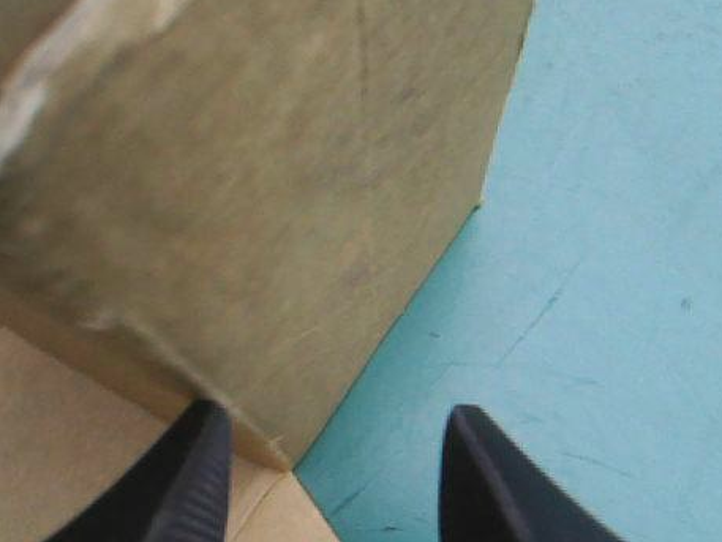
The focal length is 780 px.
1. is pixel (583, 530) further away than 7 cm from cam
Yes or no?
yes
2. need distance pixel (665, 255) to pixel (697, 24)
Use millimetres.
That's roughly 83 mm.
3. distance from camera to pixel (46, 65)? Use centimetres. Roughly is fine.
6 cm from the camera.
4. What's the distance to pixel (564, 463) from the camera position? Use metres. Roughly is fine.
Roughly 0.22 m.
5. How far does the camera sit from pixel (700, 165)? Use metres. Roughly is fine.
0.25 m.
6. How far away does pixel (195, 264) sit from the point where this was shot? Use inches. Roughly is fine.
Looks like 4 in.
